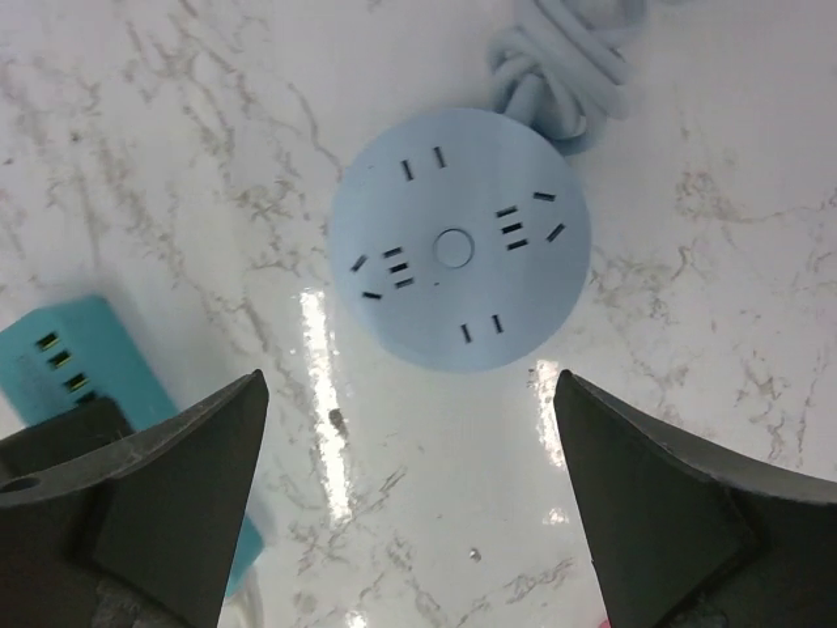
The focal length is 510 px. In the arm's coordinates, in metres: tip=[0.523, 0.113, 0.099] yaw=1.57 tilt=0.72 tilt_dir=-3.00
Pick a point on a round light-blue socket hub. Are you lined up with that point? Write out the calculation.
Round light-blue socket hub: pixel (458, 255)
Spot straight below the gripper: (428, 346)
Offset right in the picture ≈ 0.011 m
Offset up in the picture ≈ 0.036 m
Picture right, in the arm's axes = (cos(yaw), sin(yaw)) = (cos(1.57), sin(1.57)) = (0.001, 1.000)
Picture up, in the arm's axes = (-sin(yaw), cos(yaw)) = (-1.000, 0.001)
Move = offset right × picture right + offset up × picture up = 0.011 × (0.001, 1.000) + 0.036 × (-1.000, 0.001) = (-0.036, 0.011) m
New position = tip + move = (0.523, 0.113) + (-0.036, 0.011) = (0.487, 0.124) m
Length of the move = √((-0.036)² + 0.011²) = 0.038 m
Lined up (within 0.02 m)? 0.038 ≥ 0.02, so no
